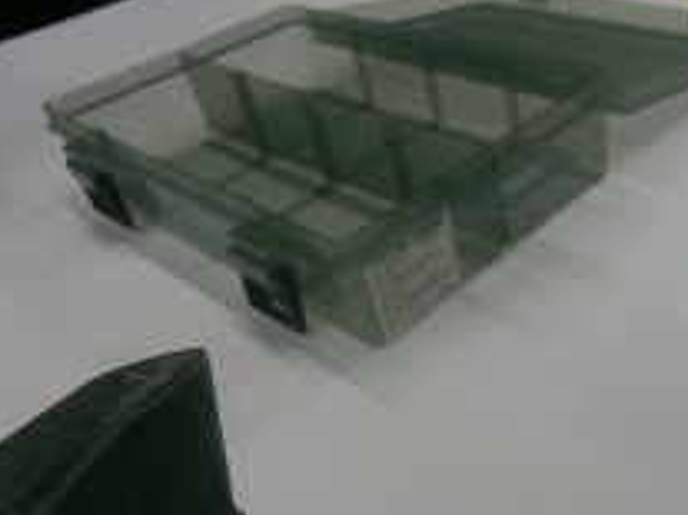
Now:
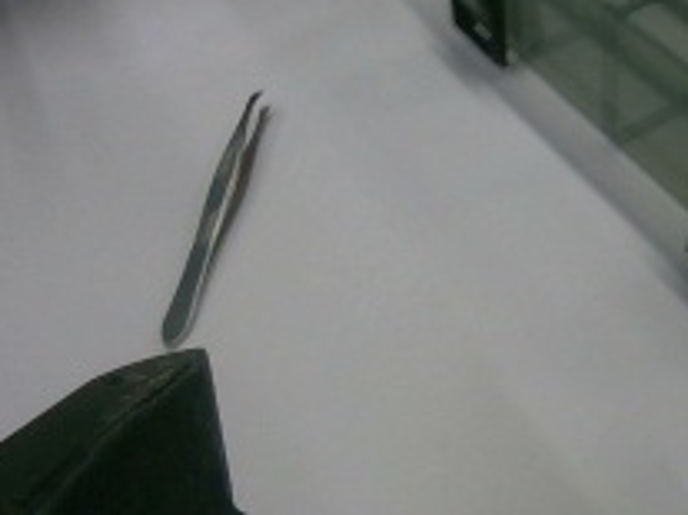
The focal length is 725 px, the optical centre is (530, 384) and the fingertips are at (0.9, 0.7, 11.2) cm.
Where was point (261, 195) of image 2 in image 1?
out of view
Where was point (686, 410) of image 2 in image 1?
[247, 402]
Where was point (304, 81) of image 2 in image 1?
out of view
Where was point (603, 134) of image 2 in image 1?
[206, 255]
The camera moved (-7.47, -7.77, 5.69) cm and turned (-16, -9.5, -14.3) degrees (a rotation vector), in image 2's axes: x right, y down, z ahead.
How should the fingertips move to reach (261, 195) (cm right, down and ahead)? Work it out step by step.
Same point in image 1: out of view, so can't triangulate
Depth ~ 20.7 cm
Right of the camera = (x - centre x) * depth / focal length = (261 - 530) * 20.7 / 725 = -7.7 cm
Down from the camera = (y - centre y) * depth / focal length = (195 - 384) * 20.7 / 725 = -5.4 cm
Offset = (right, down, depth) - fingertips = (-7.7, -5.4, 20.7) - (0.9, 0.7, 11.2) = (-8.6, -6.1, 9.5) cm
If I closed now, would that point be between the fingertips? no
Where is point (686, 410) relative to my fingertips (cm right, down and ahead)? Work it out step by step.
Same point in image 1: (247, 402)
Lens distortion: small
With the camera's turn undone = (247, 402) rotated by (16, 9.5, 14.3) degrees = (398, 145)
Disparity in x = 398 - 686 = -288 px
Pixels from centre = 398 - 530 = -132 px
Depth = (focal length * move right - pixels from centre * move ahead) / disparity = (725 * (-7.47) - (-132) * 5.69) / (-288) = (-5415.75 - (-751.08)) / (-288) = -4664.67 / (-288) = 16.2 cm
Right of the camera = (x - centre x) * depth / focal length = (686 - 530) * 16.2 / 725 = 3.5 cm
Down from the camera = (y - centre y) * depth / focal length = (410 - 384) * 16.2 / 725 = 0.6 cm
Offset = (right, down, depth) - fingertips = (3.5, 0.6, 16.2) - (0.9, 0.7, 11.2) = (2.6, -0.1, 5.0) cm
If I closed now, would that point be between the fingertips? no
